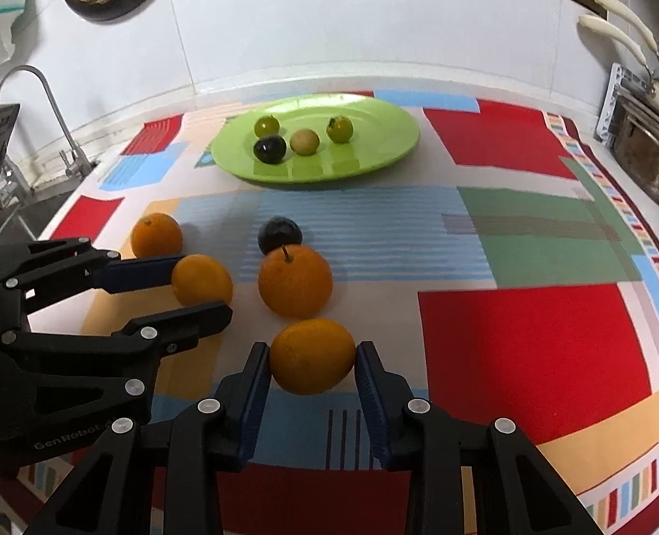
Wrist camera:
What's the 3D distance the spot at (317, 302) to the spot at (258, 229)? The distance from the spot at (317, 302) to the spot at (258, 229) is 3.6 in.
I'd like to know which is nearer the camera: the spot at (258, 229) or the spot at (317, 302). Out of the spot at (258, 229) and the spot at (317, 302), closest to the camera is the spot at (317, 302).
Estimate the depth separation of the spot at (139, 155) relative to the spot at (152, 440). From the camera, the spot at (139, 155) is more distant than the spot at (152, 440) by 10.8 in.
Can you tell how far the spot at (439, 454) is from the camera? The spot at (439, 454) appears at a camera distance of 2.3 in.
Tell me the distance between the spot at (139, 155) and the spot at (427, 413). In the real scene, the spot at (139, 155) and the spot at (427, 413) are separated by 17.4 in, point to point.
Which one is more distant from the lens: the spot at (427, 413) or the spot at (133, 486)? From the camera's viewpoint, the farther of the spot at (427, 413) and the spot at (133, 486) is the spot at (427, 413).
